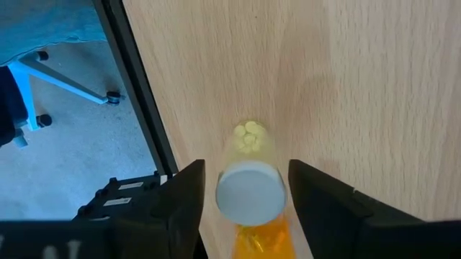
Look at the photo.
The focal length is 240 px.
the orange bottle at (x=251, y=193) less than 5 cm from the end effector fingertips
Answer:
Yes
